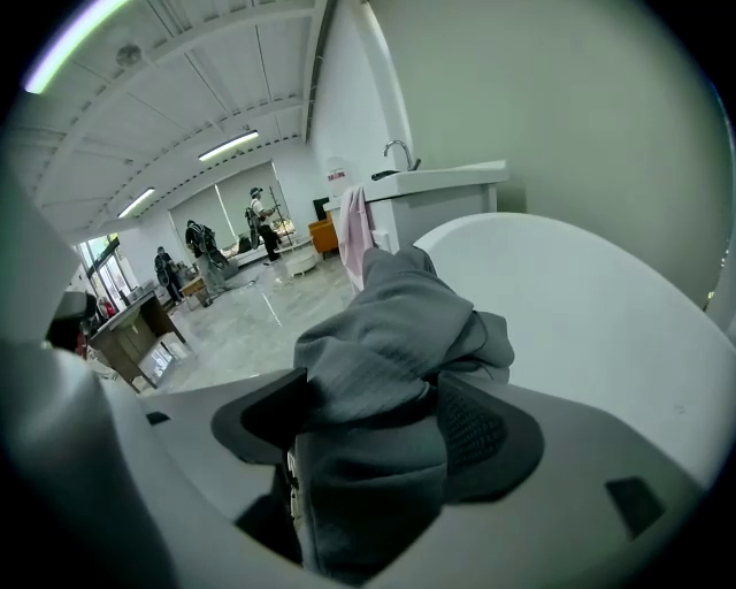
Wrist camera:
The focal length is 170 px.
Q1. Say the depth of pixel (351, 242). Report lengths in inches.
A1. Roughly 25.4 inches

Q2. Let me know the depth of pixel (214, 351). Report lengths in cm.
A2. Roughly 130.0 centimeters

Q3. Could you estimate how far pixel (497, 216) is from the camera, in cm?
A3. Roughly 32.8 centimeters

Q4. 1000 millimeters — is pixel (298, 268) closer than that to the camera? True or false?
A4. False

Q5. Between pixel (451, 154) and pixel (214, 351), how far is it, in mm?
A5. Roughly 2398 millimeters

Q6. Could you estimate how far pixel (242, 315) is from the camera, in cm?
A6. Roughly 180.6 centimeters

